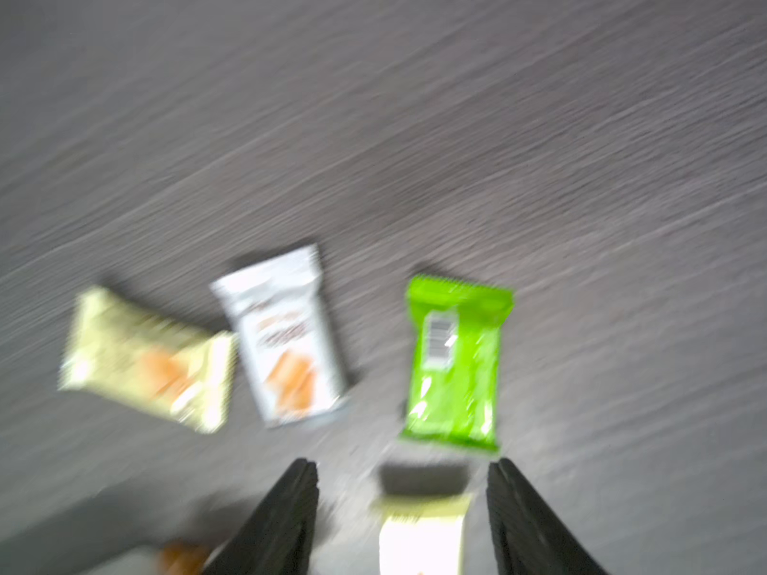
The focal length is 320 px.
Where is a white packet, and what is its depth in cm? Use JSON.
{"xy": [269, 294], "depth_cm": 17.5}
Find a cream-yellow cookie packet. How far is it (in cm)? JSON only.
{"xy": [138, 358], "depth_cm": 18.2}
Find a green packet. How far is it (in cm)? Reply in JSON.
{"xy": [458, 312], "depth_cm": 16.6}
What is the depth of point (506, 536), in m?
0.071
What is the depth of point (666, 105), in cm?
15.8
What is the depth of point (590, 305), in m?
0.170
